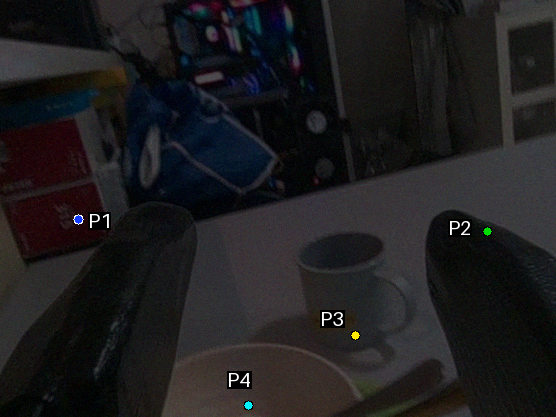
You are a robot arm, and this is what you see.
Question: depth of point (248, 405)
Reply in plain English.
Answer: Point (248, 405) has a depth from the camera of 12.8 inches.

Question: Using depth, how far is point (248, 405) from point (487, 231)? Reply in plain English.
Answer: The segment joining point (248, 405) and point (487, 231) has a length of 10.7 inches.

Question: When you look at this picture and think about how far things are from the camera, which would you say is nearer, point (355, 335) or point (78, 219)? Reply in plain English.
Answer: In the depth comparison of point (355, 335) and point (78, 219), the closer one is point (355, 335).

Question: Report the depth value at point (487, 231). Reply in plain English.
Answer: Point (487, 231) appears at a camera distance of 3.3 inches.

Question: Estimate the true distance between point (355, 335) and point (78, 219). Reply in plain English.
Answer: Point (355, 335) and point (78, 219) are 22.5 inches apart.

